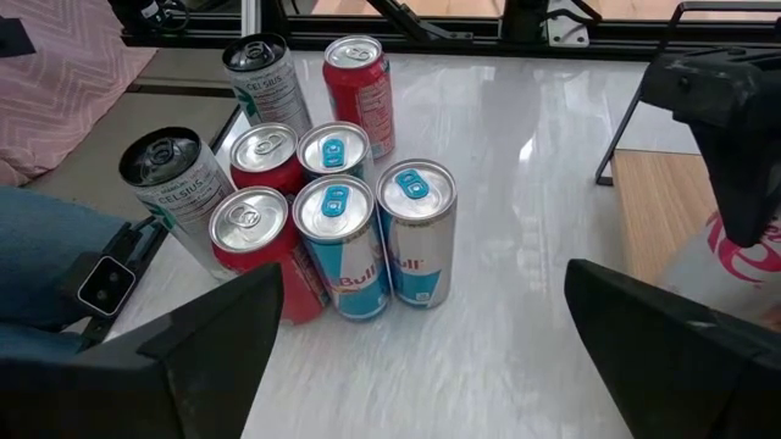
<question>From the camera's view, which way should the gripper move to reach the black-topped can located at column 256, row 59: left or right?</question>
<answer>left</answer>
<question>In the camera's view, which direction should the gripper travel to get farther from the black-topped can located at column 256, row 59, right or left?</question>
<answer>right</answer>
